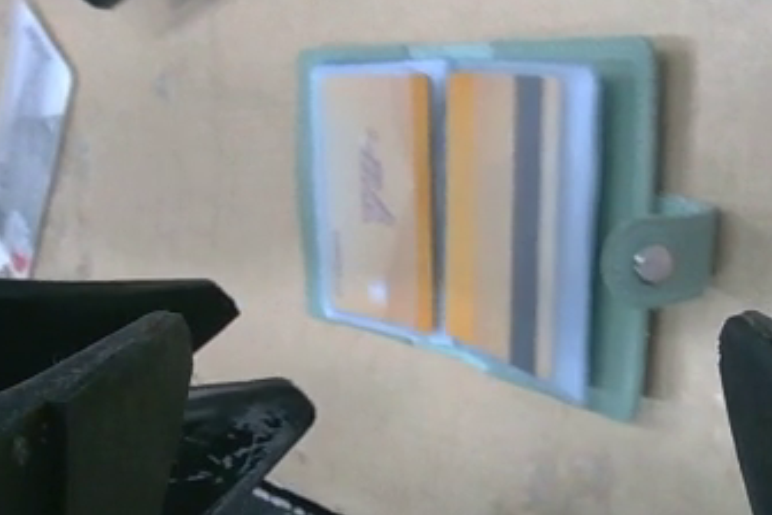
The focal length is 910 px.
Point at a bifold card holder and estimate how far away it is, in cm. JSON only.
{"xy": [488, 224], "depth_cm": 27.4}
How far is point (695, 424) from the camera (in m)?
0.247
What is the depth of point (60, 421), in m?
0.102
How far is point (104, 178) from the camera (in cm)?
48.7
